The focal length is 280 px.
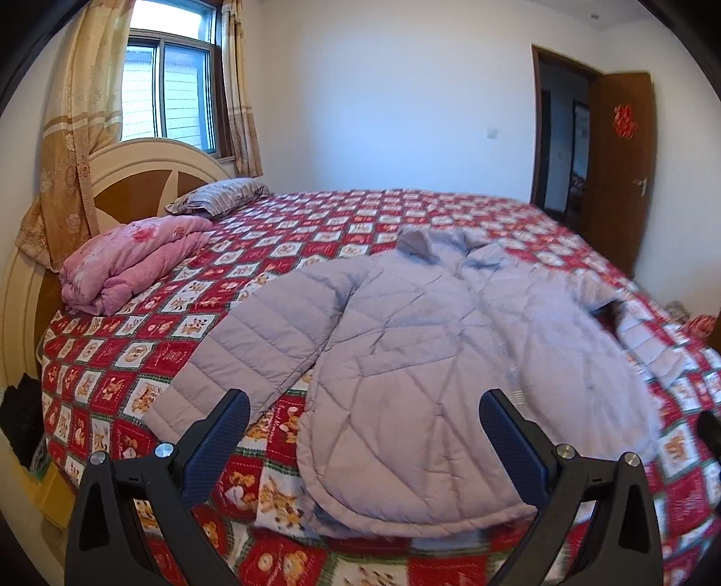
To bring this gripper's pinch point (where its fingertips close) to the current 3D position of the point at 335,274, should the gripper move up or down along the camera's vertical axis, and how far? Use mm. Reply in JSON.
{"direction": "up", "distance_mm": 99}

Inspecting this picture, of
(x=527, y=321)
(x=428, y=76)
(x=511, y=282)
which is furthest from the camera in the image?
(x=428, y=76)

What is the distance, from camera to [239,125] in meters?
1.605

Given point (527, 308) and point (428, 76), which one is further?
point (428, 76)

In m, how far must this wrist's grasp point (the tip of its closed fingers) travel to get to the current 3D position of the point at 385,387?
0.189

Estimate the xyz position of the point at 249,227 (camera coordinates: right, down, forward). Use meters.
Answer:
(-0.456, -0.337, 1.020)

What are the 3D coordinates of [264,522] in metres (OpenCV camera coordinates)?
(-0.098, 0.209, 0.204)

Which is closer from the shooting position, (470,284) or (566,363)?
(566,363)

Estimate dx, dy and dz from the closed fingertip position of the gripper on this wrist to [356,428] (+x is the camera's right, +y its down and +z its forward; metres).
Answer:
(-0.007, 0.086, 0.139)

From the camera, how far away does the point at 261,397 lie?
332 mm

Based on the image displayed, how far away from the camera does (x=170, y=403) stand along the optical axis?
301 mm

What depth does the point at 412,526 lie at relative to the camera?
19.5cm

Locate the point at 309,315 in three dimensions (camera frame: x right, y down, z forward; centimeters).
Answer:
(-8.3, 0.7, 42.6)

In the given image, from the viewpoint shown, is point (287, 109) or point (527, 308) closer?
point (527, 308)

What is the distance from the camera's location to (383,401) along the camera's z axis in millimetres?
295

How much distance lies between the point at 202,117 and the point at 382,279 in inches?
82.14

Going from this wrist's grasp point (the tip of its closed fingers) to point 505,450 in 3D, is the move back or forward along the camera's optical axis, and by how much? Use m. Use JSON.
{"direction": "back", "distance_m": 0.048}

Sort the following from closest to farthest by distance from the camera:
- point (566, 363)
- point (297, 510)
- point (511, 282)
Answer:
point (297, 510) → point (566, 363) → point (511, 282)

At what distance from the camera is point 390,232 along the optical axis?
87.3cm

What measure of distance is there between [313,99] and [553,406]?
2593mm

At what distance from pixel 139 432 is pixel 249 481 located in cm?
19.3

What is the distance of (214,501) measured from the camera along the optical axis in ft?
0.712

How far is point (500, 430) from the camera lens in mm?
89

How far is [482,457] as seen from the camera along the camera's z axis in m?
0.235

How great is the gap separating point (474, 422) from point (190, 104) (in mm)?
2326

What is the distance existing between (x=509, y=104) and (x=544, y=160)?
203.1 cm

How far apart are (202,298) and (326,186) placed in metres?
2.067
